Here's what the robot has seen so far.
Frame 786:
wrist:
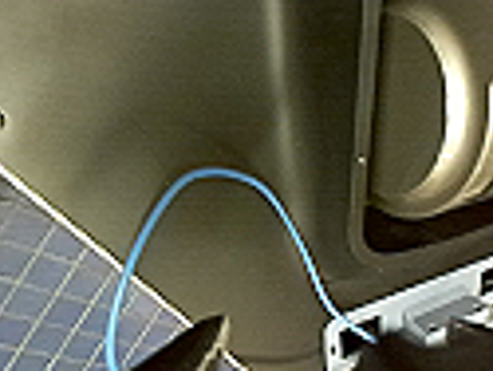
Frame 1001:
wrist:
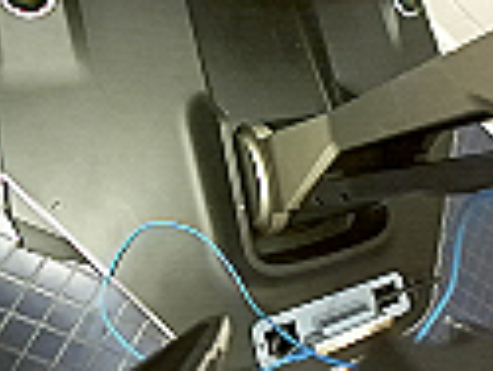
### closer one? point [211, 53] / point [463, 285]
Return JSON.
{"value": "point [211, 53]"}

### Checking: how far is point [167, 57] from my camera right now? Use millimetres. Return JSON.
{"value_mm": 435}

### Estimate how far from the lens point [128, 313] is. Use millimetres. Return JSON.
{"value_mm": 666}

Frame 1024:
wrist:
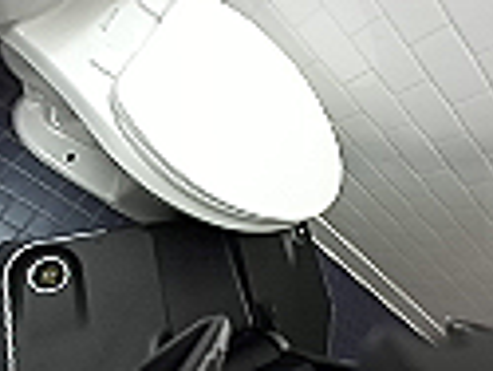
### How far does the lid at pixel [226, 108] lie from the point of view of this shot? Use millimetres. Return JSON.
{"value_mm": 592}

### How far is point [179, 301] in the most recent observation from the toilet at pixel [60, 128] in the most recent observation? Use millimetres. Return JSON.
{"value_mm": 504}

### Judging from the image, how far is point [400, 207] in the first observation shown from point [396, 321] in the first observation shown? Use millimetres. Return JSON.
{"value_mm": 141}

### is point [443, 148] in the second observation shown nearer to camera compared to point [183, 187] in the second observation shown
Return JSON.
{"value": false}

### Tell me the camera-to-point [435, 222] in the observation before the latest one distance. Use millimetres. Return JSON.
{"value_mm": 495}

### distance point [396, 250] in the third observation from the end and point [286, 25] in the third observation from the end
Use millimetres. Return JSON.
{"value_mm": 162}

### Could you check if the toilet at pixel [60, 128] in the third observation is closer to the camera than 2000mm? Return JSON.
{"value": true}

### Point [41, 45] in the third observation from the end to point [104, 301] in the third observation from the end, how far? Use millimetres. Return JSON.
{"value_mm": 481}

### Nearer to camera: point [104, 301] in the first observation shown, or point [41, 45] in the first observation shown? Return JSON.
{"value": "point [41, 45] in the first observation shown"}

